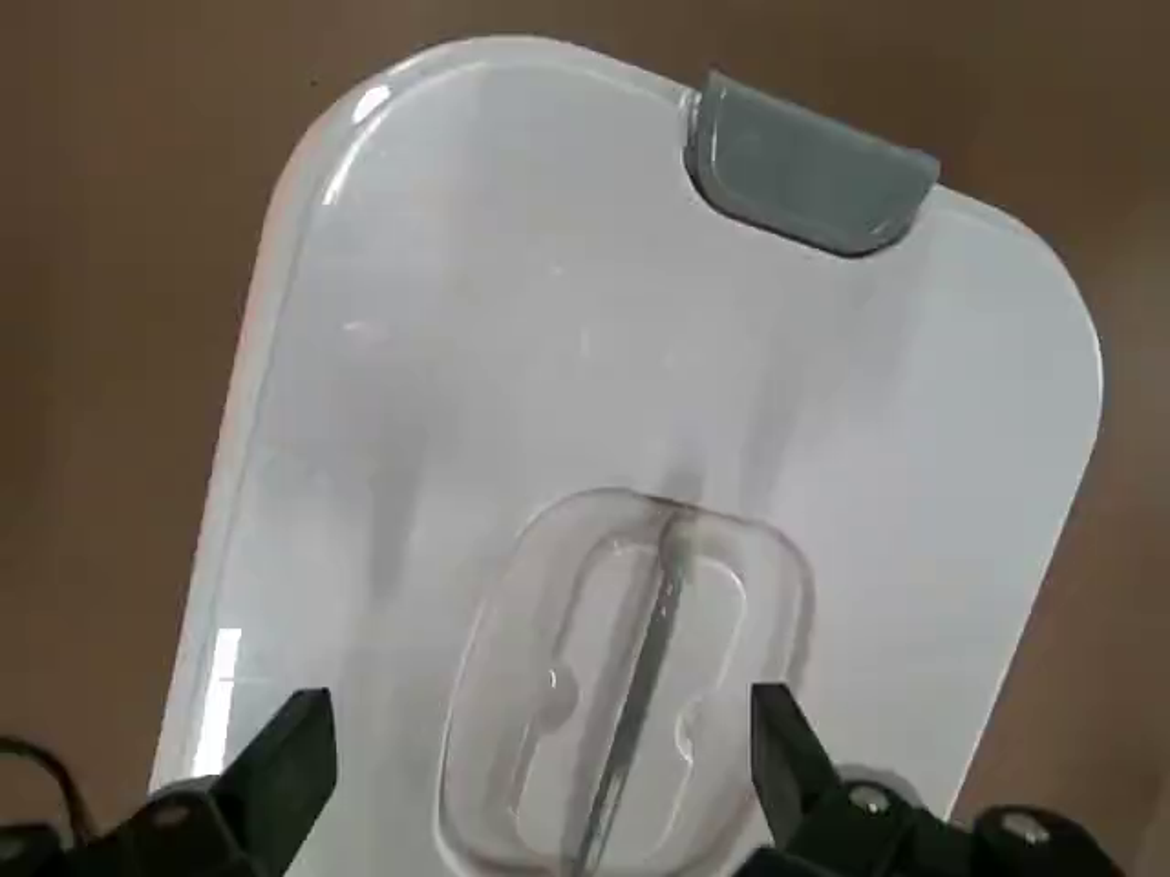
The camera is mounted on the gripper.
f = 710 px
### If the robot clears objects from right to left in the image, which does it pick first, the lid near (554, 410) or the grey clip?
The grey clip.

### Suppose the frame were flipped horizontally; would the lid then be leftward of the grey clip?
No.

